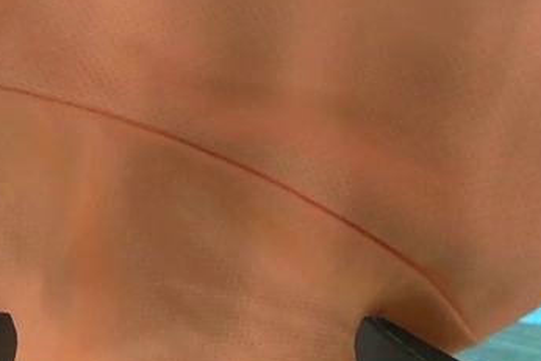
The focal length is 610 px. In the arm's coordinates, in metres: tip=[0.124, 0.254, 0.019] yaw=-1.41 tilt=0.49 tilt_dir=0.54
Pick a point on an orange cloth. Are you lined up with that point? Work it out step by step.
Orange cloth: pixel (186, 125)
Where the gripper would land: (185, 318)
Offset right in the picture ~ 0.001 m
Offset up in the picture ~ 0.049 m
Picture right, in the arm's axes = (cos(yaw), sin(yaw)) = (cos(-1.41), sin(-1.41)) = (0.160, -0.987)
Picture up, in the arm's axes = (-sin(yaw), cos(yaw)) = (0.987, 0.160)
Move = offset right * picture right + offset up * picture up = 0.001 * (0.160, -0.987) + 0.049 * (0.987, 0.160) = (0.049, 0.007) m
New position = tip + move = (0.124, 0.254) + (0.049, 0.007) = (0.173, 0.261) m
Length of the move = sqrt(0.049**2 + 0.007**2) = 0.049 m
Lined up (within 0.02 m)? 0.049 >= 0.02, so no
